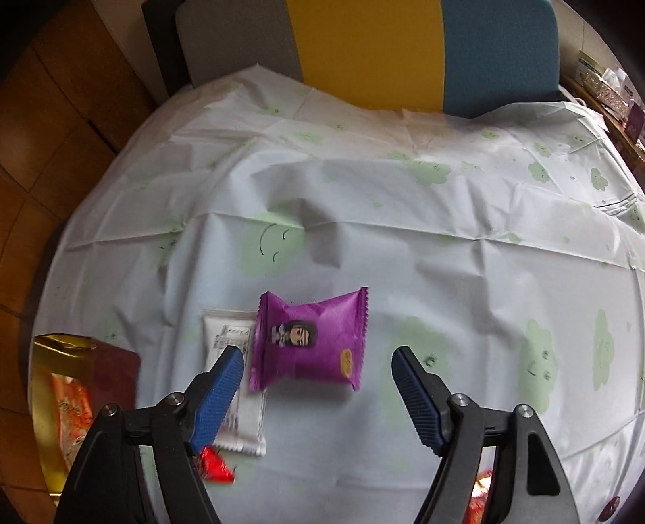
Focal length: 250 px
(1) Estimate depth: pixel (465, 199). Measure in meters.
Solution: 0.162 m
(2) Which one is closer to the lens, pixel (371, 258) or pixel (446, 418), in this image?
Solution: Pixel (446, 418)
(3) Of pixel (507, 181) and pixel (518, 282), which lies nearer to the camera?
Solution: Pixel (518, 282)
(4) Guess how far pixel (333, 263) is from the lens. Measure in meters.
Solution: 0.158 m
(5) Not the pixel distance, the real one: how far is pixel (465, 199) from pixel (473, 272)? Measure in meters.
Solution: 0.063 m
